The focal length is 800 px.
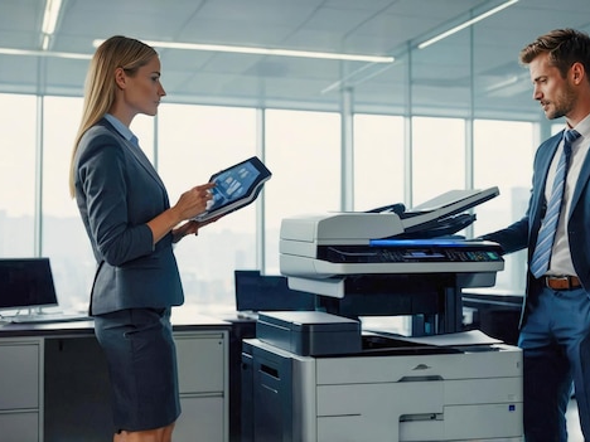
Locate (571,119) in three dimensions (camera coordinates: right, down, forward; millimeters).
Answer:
(776, -286, 2231)

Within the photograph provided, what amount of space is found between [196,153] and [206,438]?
496cm

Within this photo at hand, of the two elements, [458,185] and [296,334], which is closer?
[296,334]

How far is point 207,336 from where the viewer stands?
302 centimetres

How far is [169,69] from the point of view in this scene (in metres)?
7.34

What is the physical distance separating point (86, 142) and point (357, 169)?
240 inches

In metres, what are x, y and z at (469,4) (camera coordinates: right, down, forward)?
(1.26, -1.57, 5.77)

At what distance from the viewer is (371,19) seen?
6138 mm

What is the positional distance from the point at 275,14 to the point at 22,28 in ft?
6.49

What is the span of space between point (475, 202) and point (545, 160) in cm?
26

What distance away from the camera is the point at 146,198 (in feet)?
6.29

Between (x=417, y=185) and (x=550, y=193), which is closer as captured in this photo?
(x=550, y=193)

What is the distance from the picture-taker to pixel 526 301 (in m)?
2.30

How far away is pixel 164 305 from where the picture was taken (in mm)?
1916

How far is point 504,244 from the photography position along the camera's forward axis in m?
2.40

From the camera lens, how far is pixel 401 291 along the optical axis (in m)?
2.30

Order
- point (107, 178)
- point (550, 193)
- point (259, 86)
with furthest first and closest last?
point (259, 86), point (550, 193), point (107, 178)

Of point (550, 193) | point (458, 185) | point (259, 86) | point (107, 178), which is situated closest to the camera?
point (107, 178)

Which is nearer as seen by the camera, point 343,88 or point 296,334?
point 296,334

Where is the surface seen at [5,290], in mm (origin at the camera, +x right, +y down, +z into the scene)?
(-1170, 281, 3282)

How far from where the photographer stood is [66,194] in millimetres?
7075

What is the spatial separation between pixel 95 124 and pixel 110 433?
191 centimetres

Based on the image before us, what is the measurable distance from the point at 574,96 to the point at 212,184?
3.33 ft
